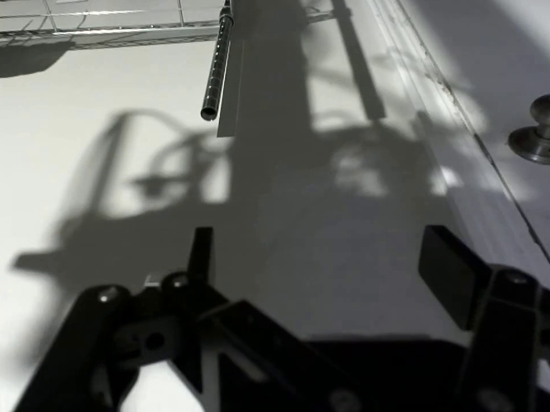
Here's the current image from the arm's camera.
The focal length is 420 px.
depth of the point at <254, 201> (mm):
472
the point at <164, 267> camera depth (mm):
408
measured depth of the point at <57, 324> (mm):
372
viewer distance to the point at <63, 369> (mm):
82
the point at <87, 311> distance from lens (mm):
101
distance from the point at <254, 201> to the point at <259, 234> (mm):
51
